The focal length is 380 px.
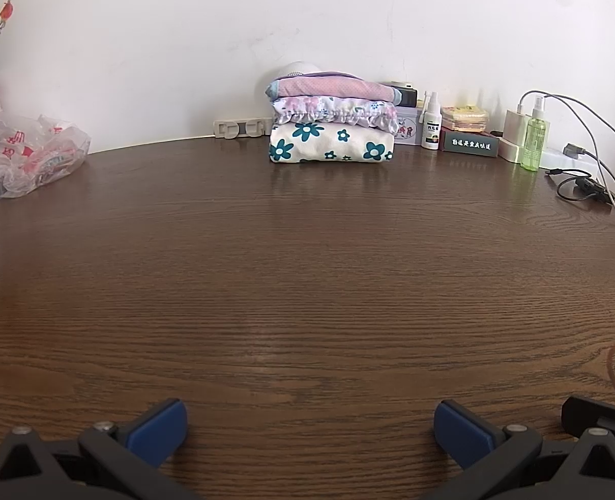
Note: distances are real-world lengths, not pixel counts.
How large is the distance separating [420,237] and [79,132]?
0.60 metres

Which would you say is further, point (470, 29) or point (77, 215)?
point (470, 29)

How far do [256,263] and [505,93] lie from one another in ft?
2.10

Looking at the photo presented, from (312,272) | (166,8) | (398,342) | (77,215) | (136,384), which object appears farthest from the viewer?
(166,8)

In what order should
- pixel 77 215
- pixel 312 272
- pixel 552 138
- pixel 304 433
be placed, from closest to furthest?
pixel 304 433
pixel 312 272
pixel 77 215
pixel 552 138

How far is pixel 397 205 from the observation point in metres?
0.36

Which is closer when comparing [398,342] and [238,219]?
[398,342]

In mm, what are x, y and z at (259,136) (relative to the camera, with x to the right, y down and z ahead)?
(-82, -200, 639)

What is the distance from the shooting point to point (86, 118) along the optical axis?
639 mm

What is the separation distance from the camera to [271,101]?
17.79 inches

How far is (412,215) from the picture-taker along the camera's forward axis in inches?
13.53

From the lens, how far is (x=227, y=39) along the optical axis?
0.59 metres

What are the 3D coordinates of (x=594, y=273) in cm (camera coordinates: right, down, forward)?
(25.2, 0.9, 26.5)

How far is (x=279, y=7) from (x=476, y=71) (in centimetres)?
37.0

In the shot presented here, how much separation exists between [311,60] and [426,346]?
579 mm

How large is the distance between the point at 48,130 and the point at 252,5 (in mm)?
439

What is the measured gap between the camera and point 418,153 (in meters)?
0.56

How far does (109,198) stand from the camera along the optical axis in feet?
1.33

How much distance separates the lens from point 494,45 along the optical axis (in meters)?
0.58

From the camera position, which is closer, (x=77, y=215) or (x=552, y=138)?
(x=77, y=215)

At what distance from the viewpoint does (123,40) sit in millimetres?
576

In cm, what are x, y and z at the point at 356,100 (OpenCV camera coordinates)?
(5.8, -18.4, 43.8)

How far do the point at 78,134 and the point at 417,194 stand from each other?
1.876 ft
